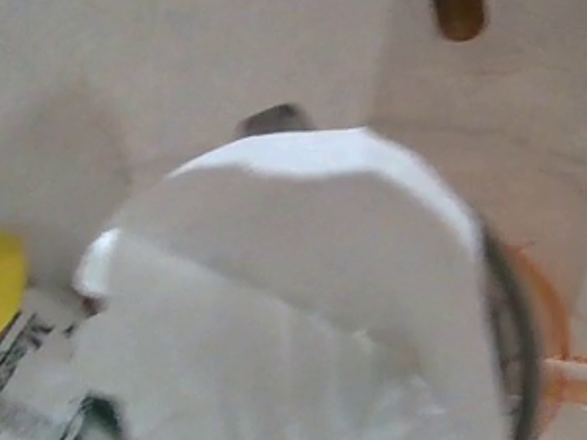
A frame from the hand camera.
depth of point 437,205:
16 centimetres
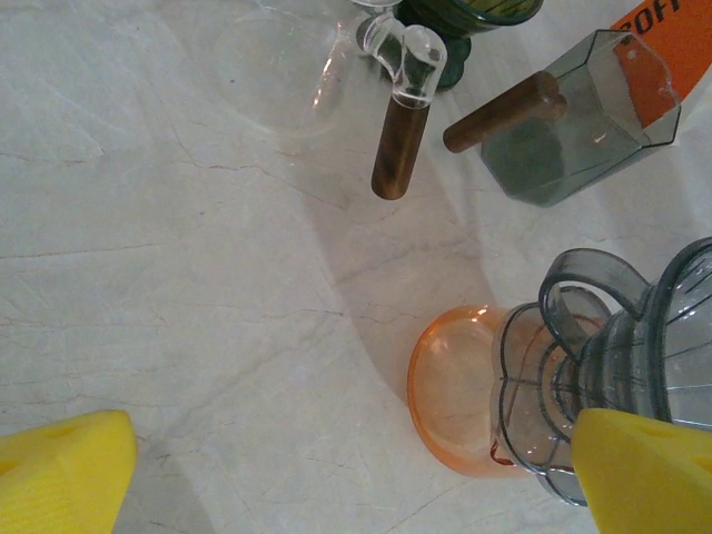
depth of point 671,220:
41 centimetres
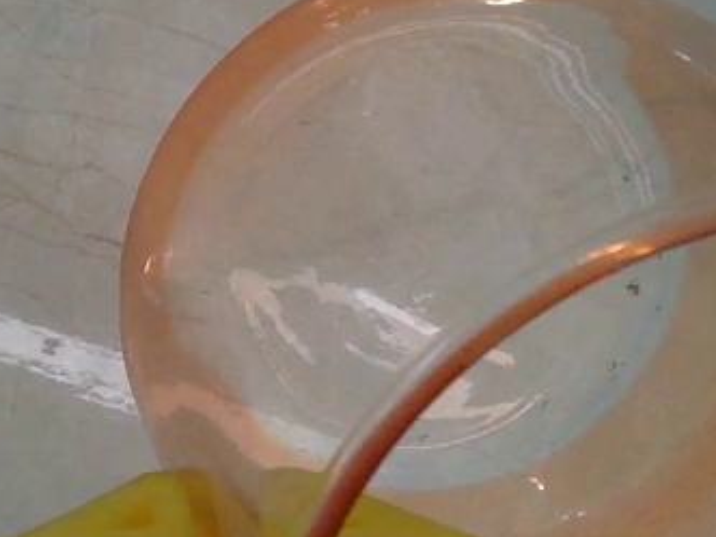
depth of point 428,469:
24 centimetres
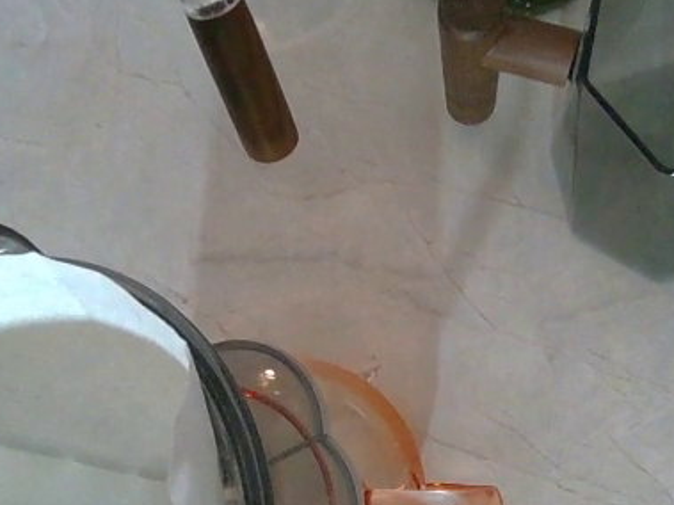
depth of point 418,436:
27 centimetres
